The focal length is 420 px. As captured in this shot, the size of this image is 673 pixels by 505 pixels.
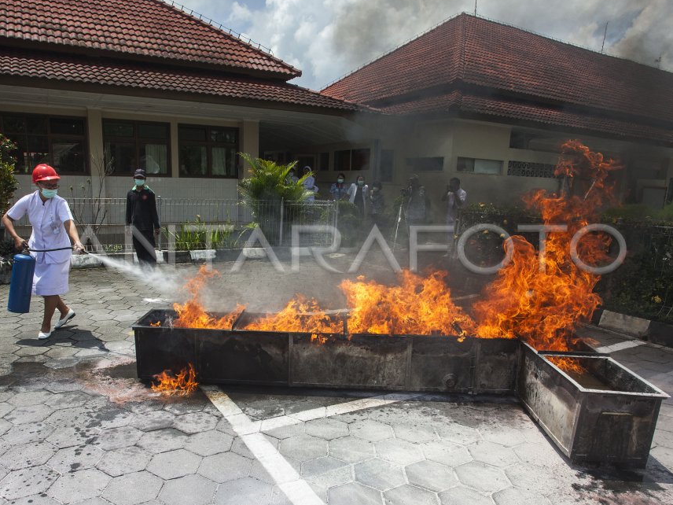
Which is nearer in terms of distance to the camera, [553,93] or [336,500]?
[336,500]

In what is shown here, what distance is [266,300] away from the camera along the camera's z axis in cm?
717

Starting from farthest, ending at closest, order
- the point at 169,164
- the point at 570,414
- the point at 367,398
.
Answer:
the point at 169,164 → the point at 367,398 → the point at 570,414

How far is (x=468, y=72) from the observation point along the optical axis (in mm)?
14369

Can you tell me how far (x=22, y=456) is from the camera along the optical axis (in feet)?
10.2

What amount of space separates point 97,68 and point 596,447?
43.1ft

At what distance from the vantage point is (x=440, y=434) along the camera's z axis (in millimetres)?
3581

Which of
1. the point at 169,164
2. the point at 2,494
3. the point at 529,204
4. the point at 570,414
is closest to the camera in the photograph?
the point at 2,494

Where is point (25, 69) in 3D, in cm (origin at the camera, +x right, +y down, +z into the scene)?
(-728, -428, 1001)

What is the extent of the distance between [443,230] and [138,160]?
9437 millimetres

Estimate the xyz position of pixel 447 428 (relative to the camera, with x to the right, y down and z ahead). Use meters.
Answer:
(0.97, 1.53, 3.68)

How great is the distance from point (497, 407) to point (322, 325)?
1884mm

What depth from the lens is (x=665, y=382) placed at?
4709 millimetres

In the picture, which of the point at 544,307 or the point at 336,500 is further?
the point at 544,307

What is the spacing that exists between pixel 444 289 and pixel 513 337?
3.65 feet

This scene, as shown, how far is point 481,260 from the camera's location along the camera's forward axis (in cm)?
865

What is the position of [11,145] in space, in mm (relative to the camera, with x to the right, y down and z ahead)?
(-6770, -2238, 8924)

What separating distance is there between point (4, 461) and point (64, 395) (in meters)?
0.97

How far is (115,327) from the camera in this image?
583cm

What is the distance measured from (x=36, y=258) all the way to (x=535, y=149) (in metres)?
15.4

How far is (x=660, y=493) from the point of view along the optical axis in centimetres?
296

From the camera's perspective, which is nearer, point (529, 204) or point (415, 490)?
point (415, 490)

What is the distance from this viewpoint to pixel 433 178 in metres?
14.4
